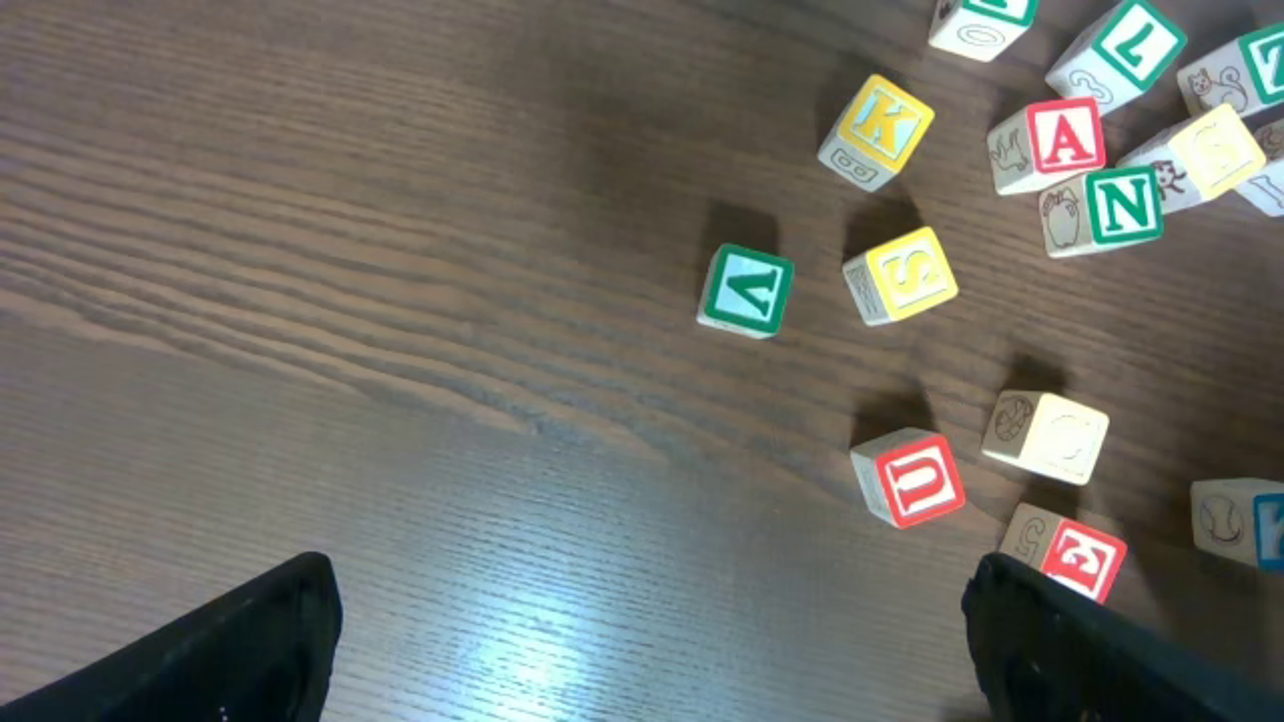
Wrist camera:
Relative to the green-edged wooden cube @ (751, 277), how far left/right, up/down and forward/back is the yellow block @ (885, 121), using the camera's directions? Report lengths in centimetres. Count right and down and forward as positive.
[5.5, -6.3, 0.3]

Is the width of the yellow block @ (885, 121) over 1.2 centimetres? Reply YES or NO.
YES

I'm curious, is the green-edged wooden cube @ (751, 277) narrower than 5.4 centimetres? Reply YES or NO.
YES

